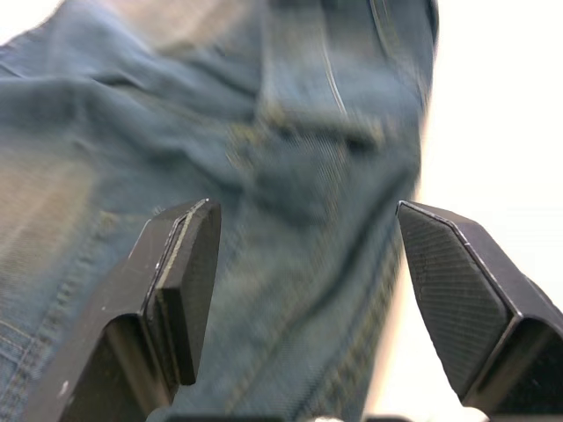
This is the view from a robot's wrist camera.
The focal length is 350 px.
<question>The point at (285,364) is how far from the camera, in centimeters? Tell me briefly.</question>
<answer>From the lens, the point at (285,364) is about 16.8 cm away.</answer>
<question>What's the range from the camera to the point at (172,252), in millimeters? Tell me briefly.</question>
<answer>The point at (172,252) lies at roughly 67 mm from the camera.</answer>
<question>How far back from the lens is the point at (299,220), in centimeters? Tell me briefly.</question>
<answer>The point at (299,220) lies at roughly 19.7 cm from the camera.</answer>
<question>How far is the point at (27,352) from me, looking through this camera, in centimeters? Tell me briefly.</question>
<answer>The point at (27,352) appears at a camera distance of 19.9 cm.</answer>
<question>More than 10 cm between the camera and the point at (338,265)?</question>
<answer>yes</answer>
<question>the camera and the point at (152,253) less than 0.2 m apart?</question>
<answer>yes</answer>
